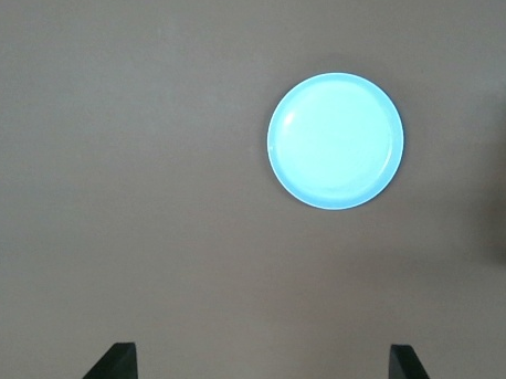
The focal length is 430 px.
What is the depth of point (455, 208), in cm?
60.7
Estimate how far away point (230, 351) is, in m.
0.664
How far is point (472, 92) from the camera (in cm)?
58.2
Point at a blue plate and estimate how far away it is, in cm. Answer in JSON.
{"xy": [336, 130], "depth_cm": 59.7}
